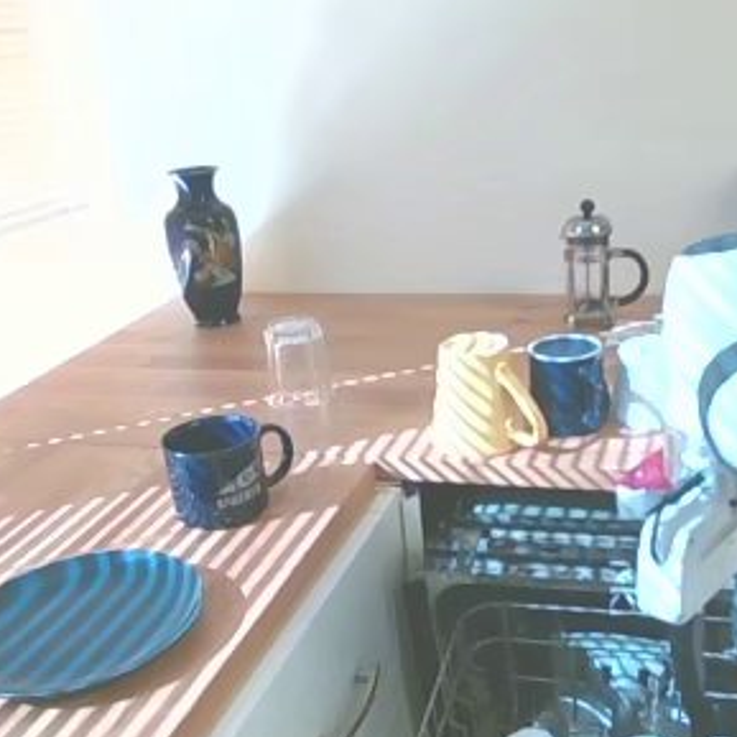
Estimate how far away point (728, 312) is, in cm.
67.2
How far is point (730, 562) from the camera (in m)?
0.758
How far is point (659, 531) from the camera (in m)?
0.695
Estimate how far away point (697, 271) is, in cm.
67.8
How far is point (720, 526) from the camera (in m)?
0.739
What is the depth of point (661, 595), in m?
0.710
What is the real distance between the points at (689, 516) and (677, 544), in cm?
2.5
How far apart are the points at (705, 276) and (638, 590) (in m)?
0.224
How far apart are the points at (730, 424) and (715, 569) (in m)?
0.187
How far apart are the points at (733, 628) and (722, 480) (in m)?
0.196
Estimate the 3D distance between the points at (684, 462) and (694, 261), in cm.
14.5
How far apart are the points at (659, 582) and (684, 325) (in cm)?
18.0
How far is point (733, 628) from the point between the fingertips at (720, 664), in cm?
4.2
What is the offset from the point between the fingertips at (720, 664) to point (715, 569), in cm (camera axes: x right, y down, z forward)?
-2.7, -8.9, -8.4
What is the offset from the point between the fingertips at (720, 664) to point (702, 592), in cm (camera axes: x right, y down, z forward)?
-3.9, -7.4, -9.4
